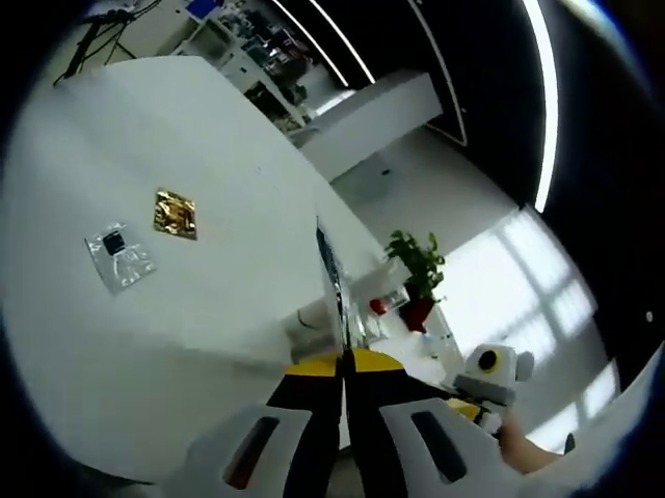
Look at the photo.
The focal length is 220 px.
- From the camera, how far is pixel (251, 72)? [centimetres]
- Approximately 154.6 centimetres.
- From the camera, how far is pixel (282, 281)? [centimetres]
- Approximately 36.3 centimetres.
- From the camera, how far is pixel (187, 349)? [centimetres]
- Approximately 15.6 centimetres.
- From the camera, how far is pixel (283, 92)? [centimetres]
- Approximately 240.7 centimetres.
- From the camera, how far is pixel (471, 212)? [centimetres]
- Approximately 251.8 centimetres.
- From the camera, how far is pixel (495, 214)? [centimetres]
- Approximately 232.9 centimetres.
